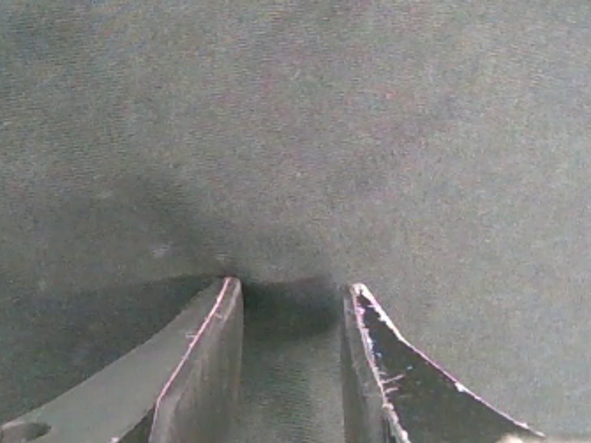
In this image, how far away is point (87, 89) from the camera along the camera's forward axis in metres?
0.134

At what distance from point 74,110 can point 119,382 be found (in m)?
0.063

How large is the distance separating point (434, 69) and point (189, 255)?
72 millimetres

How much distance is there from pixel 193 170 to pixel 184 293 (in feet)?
0.088

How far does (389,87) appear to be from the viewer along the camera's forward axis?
0.158 m

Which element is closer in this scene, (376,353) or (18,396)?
(376,353)

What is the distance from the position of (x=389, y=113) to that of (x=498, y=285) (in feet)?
0.192

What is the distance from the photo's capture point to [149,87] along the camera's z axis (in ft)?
0.452

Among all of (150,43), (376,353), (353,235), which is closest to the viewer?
(376,353)

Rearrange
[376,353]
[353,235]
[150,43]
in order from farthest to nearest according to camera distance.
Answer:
[353,235] → [150,43] → [376,353]

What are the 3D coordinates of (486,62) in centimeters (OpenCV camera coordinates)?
(4.7, -3.9, 16.7)

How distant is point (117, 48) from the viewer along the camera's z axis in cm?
13.4

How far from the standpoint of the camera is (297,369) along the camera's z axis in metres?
0.166

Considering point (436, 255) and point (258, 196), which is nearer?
point (258, 196)

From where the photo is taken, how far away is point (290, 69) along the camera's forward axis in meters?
0.148

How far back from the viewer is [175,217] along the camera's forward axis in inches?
5.75

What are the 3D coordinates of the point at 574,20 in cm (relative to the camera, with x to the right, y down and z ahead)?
(7.3, -5.3, 17.4)

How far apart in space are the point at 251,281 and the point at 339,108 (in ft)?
0.143

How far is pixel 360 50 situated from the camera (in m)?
0.153

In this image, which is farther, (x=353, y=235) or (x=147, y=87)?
(x=353, y=235)

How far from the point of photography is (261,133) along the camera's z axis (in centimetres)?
14.9

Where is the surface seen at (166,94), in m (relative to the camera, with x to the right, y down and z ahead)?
(-0.026, -0.026, 0.139)

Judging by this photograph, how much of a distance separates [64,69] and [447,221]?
0.317 ft
